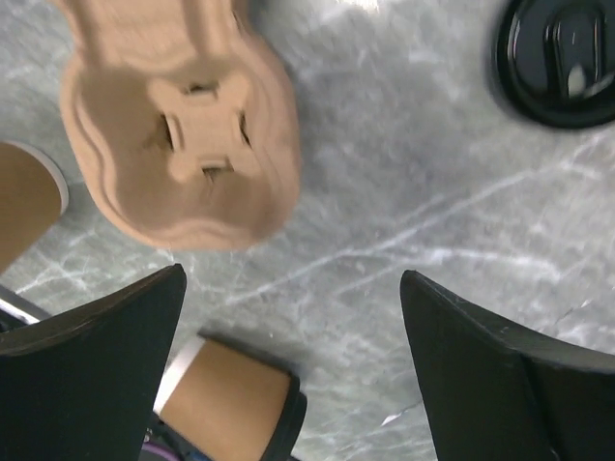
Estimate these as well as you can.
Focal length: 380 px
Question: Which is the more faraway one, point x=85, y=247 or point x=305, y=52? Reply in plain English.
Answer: Point x=85, y=247, I'd say.

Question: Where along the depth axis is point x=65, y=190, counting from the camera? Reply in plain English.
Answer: Estimated at 25.9cm.

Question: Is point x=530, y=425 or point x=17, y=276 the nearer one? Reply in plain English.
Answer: Point x=530, y=425 sits closer.

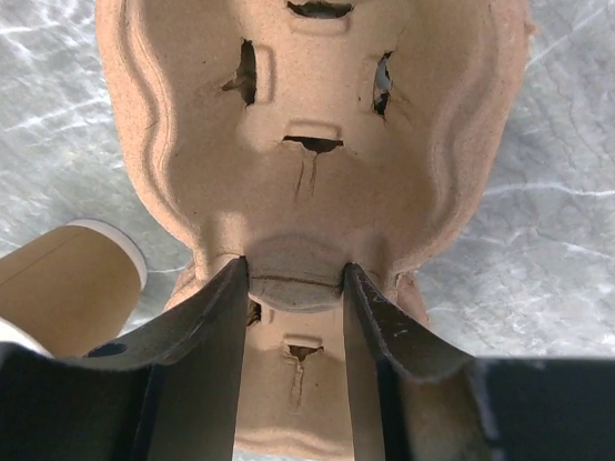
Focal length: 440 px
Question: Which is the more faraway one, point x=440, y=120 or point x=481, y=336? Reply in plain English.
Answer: Point x=481, y=336, I'd say.

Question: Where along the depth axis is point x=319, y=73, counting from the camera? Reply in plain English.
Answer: Estimated at 14.9cm.

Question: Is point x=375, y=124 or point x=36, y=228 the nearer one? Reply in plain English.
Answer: Point x=375, y=124 sits closer.

